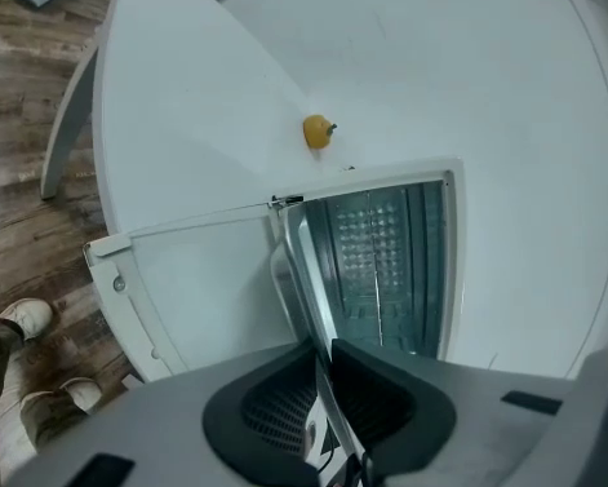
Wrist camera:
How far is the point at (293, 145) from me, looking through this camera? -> That's 41.5 centimeters.
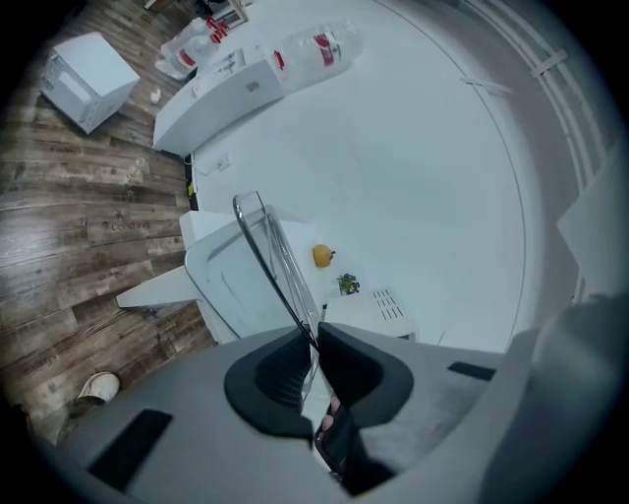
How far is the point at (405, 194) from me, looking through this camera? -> That's 59.7 centimeters.
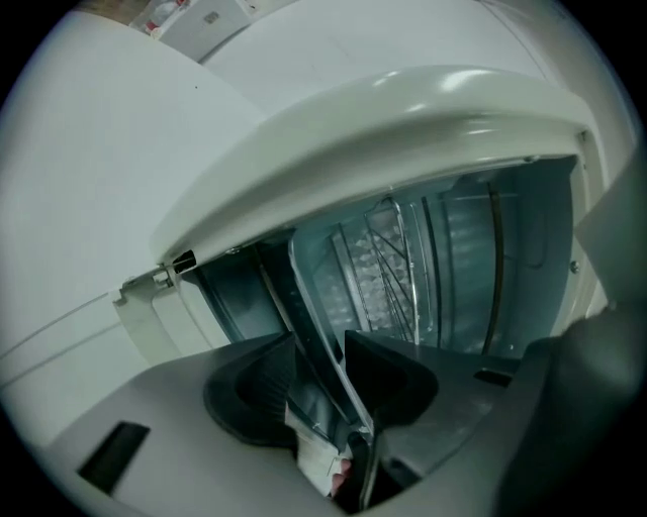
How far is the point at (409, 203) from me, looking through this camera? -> That's 23.2 centimeters.
